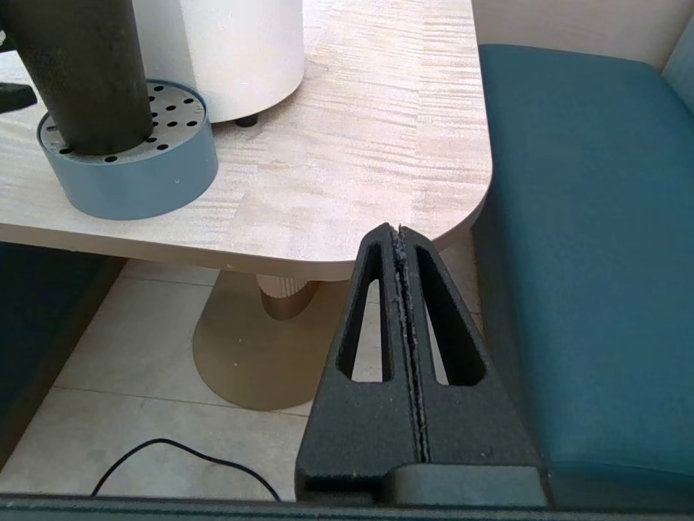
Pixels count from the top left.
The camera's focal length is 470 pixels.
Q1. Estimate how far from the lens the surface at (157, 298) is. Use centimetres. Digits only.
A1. 112.0

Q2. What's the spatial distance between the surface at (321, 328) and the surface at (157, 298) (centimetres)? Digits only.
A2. 41.2

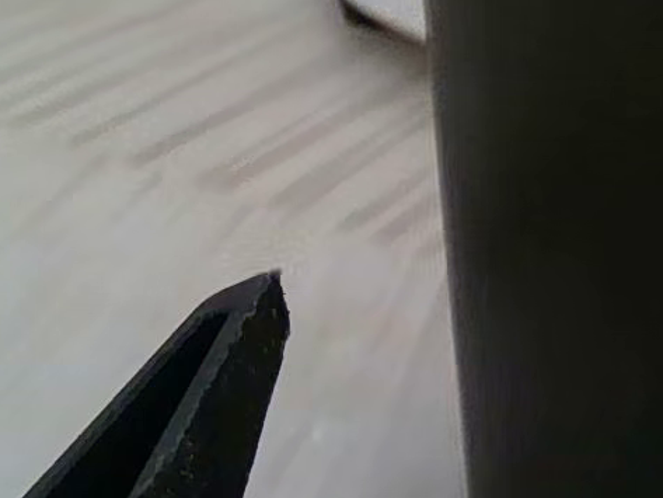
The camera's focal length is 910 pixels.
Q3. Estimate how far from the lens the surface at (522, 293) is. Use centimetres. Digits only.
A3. 10.9

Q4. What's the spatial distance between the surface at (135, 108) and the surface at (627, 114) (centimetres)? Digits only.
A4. 24.3

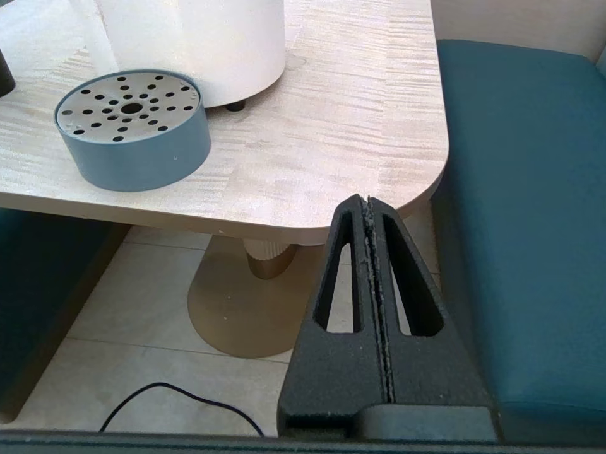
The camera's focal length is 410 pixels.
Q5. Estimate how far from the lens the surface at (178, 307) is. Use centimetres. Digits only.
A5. 103.8

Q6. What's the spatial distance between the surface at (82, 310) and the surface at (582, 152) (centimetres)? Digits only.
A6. 120.9

